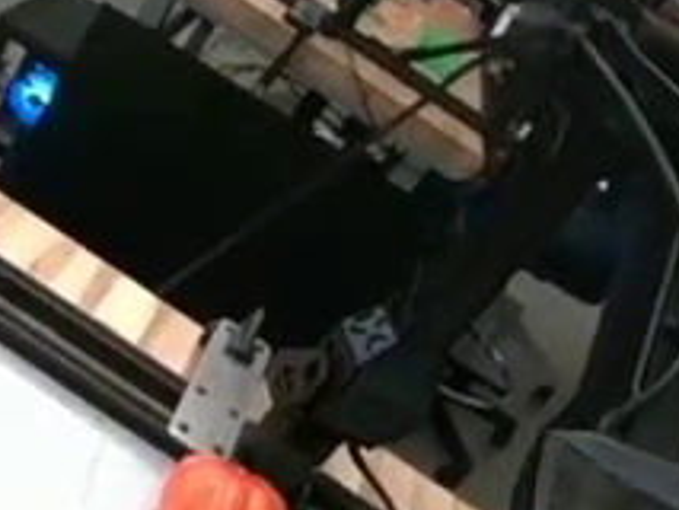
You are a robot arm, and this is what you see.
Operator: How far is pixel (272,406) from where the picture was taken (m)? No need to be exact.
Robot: The depth is 0.79 m.
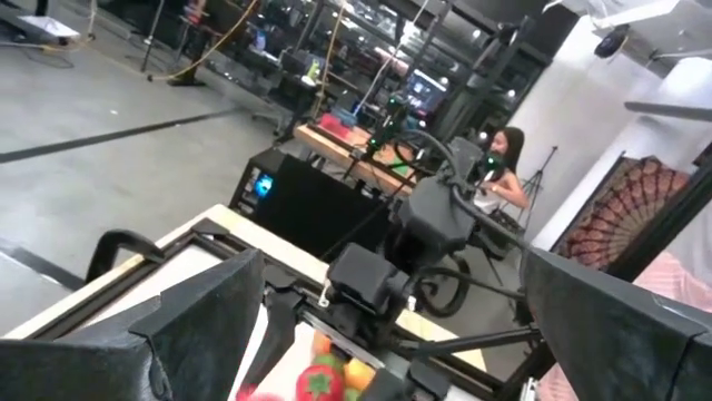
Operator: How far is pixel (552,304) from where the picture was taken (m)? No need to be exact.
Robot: The depth is 0.09 m.
